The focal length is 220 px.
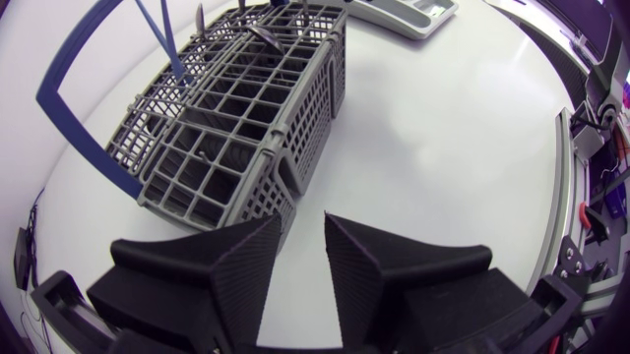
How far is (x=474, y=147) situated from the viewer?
0.716ft

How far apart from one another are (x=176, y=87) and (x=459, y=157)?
0.293 metres

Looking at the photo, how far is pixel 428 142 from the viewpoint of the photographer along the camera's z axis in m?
0.230

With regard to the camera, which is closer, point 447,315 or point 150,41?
point 447,315

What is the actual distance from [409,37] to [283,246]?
0.382 meters

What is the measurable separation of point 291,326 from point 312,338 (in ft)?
0.073

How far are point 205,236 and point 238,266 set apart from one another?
0.016 meters

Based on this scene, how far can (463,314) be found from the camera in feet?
0.090

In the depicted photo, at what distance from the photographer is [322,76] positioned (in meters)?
0.161

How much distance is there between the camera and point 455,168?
211 millimetres

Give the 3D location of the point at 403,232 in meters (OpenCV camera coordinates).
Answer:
(0.093, 0.069, 0.191)

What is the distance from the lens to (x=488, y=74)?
0.274 meters

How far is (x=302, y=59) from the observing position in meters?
0.146

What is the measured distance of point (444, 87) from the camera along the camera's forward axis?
10.51 inches

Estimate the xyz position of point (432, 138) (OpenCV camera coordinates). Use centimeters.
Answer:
(14.9, -2.6, 23.2)

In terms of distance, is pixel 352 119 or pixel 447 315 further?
pixel 352 119
